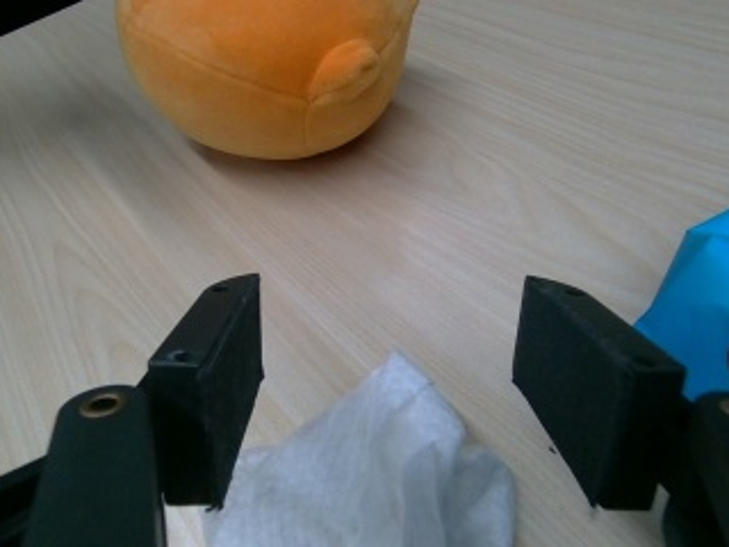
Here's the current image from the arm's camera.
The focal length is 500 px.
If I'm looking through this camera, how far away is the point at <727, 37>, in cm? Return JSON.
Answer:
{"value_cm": 28.1}
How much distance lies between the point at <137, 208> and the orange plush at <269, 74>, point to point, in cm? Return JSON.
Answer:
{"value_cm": 11.3}
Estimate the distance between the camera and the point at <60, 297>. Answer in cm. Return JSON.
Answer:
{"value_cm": 22.7}
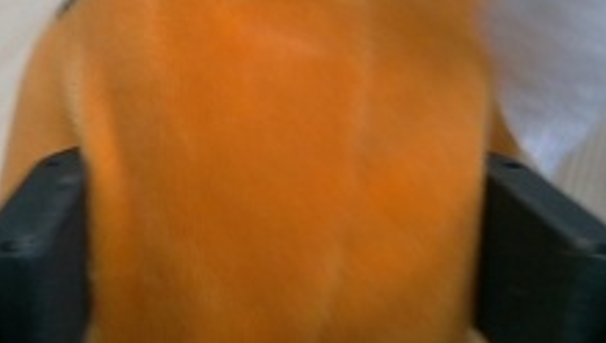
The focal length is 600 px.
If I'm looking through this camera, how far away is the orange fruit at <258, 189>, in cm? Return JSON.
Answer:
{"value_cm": 7.8}
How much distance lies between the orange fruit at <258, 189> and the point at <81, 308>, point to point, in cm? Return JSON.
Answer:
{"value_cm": 2.8}
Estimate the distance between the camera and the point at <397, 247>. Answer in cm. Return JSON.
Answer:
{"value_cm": 8.2}
